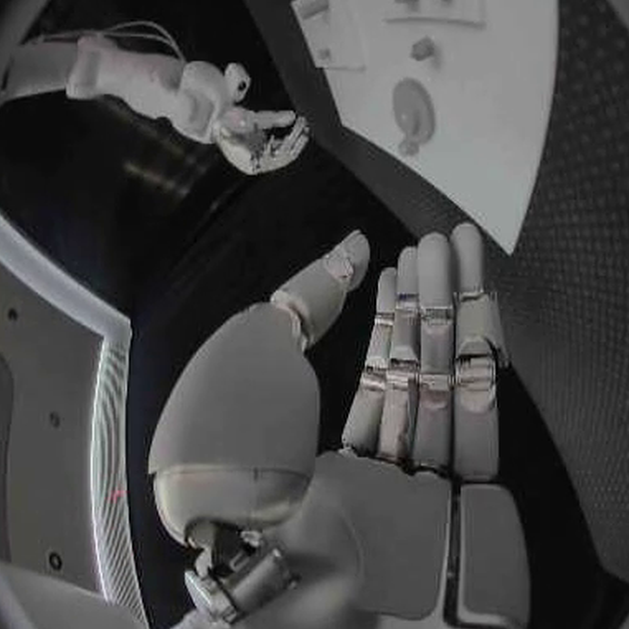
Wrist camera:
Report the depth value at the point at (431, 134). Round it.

Estimated at 19 centimeters.

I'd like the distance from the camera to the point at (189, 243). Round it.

I'd say 138 centimeters.

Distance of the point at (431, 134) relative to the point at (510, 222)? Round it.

Best guess: 11 centimeters.

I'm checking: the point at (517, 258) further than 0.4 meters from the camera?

no

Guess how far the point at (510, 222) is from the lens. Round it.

Maybe 15 centimeters.

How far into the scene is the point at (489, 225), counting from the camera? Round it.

Maybe 19 centimeters.

